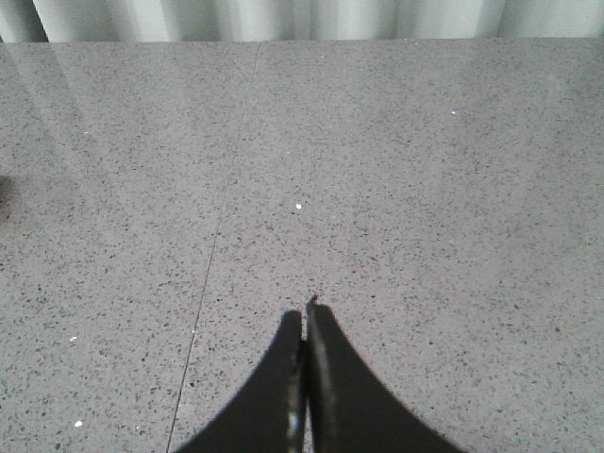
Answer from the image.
how far away is the spot at (290,362) from the camera in this shot
Answer in inches.
=> 3.4 in
Between the spot at (280,259) and the spot at (582,47), how much farther out is the latter? Answer in inches.
=> 8.6 in
Does the camera see the spot at (28,434) from a shorter distance than the spot at (427,74)?
=> Yep
Estimate how far from the lens the spot at (548,421) is. Answer in inches.
=> 10.3 in
